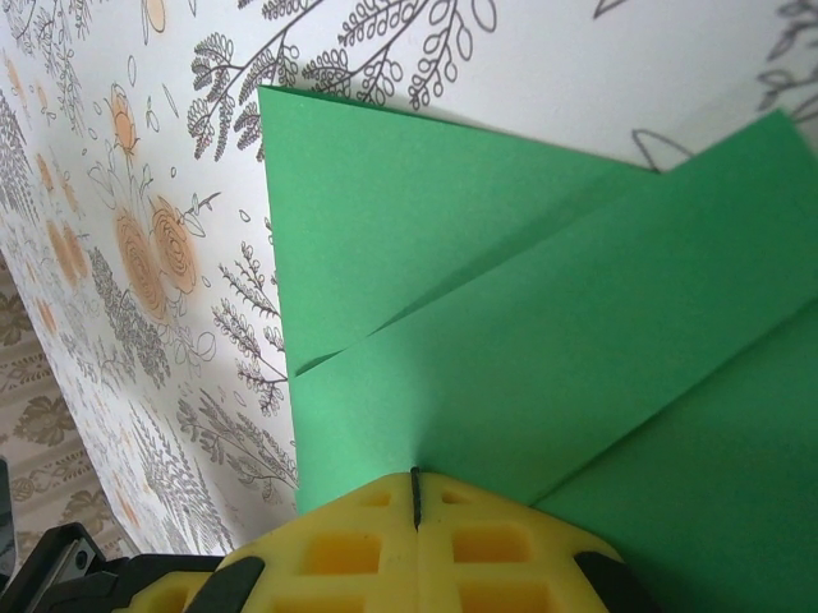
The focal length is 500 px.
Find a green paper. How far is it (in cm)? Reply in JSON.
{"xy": [499, 388], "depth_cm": 7.0}
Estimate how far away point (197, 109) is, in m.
0.108
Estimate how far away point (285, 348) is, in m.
0.111
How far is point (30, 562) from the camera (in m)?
0.158
